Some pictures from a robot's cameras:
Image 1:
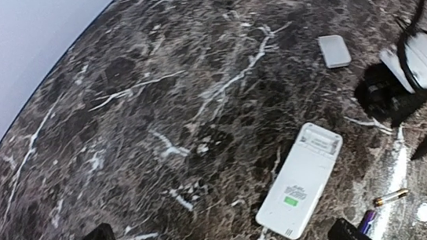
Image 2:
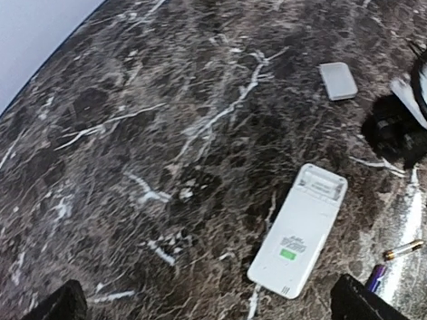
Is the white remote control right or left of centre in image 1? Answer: right
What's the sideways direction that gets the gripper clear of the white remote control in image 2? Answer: left
